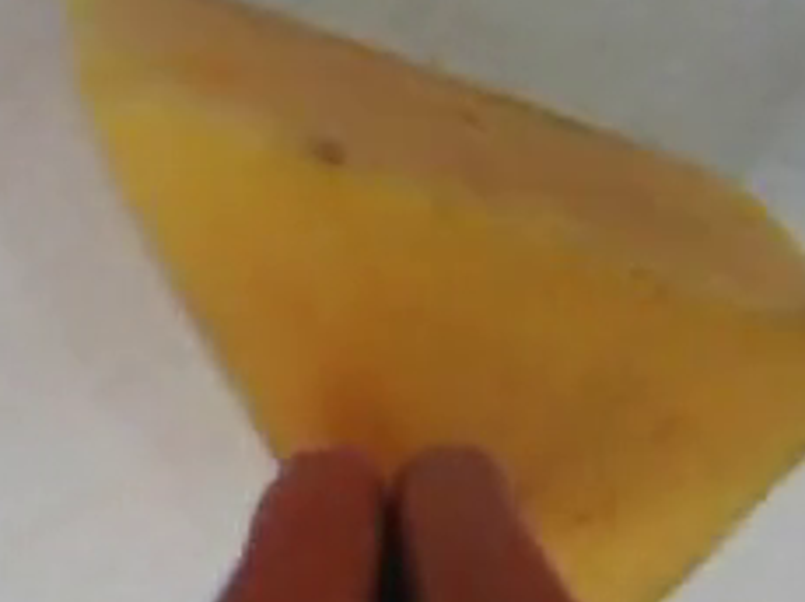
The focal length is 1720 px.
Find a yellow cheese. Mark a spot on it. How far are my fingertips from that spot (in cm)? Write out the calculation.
Where the fingertips would meet: pixel (392, 586), depth ~ 12.0 cm
Yellow cheese: pixel (418, 260), depth ~ 12.8 cm
Ahead = object depth - fingertip depth = 12.8 - 12.0 = 0.8 cm
Right of the fingertips ~ 0.2 cm
Down from the fingertips ~ -2.2 cm
Distance = sqrt(ahead**2 + right**2 + down**2) = sqrt(0.8**2 + 0.2**2 + (-2.2)**2) = 2.3 cm
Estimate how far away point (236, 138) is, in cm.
12.7
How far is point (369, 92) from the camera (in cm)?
14.4
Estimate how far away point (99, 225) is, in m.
0.153
